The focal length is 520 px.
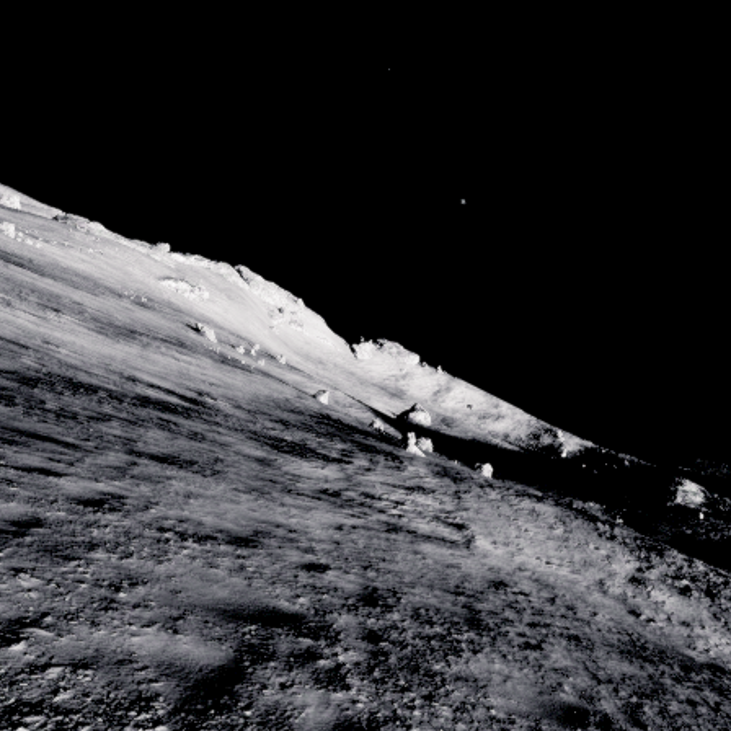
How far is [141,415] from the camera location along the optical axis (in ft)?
49.5

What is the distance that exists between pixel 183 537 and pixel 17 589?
9.41 feet

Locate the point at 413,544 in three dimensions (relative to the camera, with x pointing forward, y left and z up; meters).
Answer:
(13.61, -1.32, -4.70)

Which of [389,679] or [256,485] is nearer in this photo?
[389,679]

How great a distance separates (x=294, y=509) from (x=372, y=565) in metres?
2.65

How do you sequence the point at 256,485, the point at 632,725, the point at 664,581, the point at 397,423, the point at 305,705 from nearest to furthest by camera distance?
the point at 305,705
the point at 632,725
the point at 256,485
the point at 664,581
the point at 397,423

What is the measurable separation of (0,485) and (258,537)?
3634mm

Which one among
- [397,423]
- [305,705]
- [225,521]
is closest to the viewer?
[305,705]

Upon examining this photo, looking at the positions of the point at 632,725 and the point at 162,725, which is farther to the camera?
the point at 632,725

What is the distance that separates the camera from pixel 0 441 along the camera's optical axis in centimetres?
840

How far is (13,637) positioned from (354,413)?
6238cm

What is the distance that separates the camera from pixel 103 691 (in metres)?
3.77

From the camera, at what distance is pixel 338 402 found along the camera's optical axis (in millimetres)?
68728

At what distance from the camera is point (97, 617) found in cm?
466

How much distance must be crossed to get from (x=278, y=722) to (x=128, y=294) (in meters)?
72.8

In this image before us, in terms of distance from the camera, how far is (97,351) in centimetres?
2391

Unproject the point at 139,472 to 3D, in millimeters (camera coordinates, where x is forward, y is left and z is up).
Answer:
(9727, 3968, -1925)

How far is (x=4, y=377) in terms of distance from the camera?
41.9ft

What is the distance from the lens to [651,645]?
1313cm

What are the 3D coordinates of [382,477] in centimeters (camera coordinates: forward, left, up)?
(2213, -83, -478)

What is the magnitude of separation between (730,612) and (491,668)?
19.5 meters

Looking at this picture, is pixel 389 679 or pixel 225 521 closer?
pixel 389 679

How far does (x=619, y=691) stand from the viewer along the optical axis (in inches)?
322
